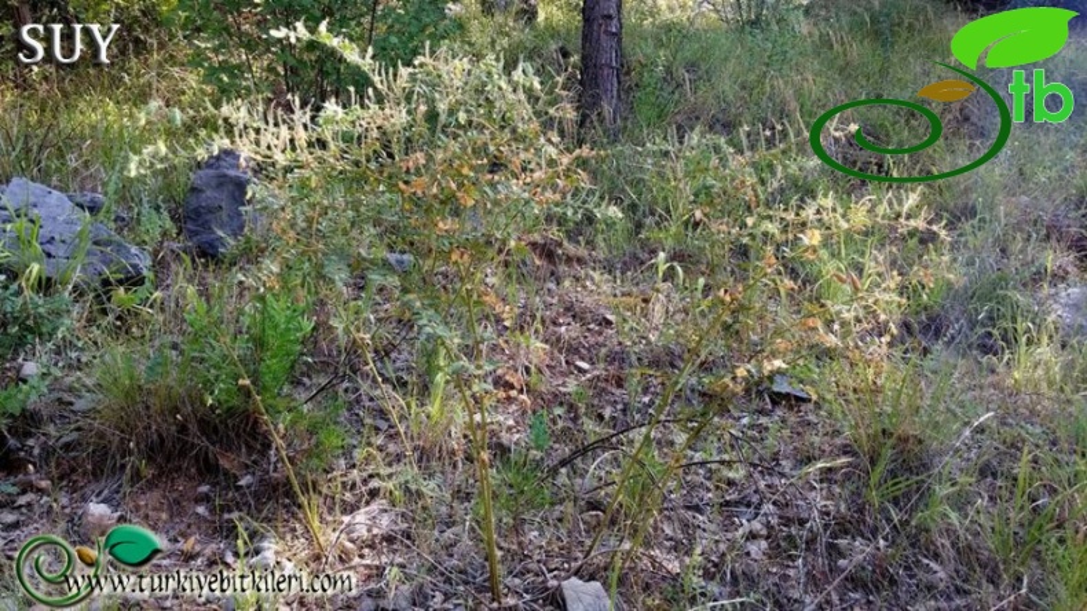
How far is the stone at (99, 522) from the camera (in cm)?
267.6
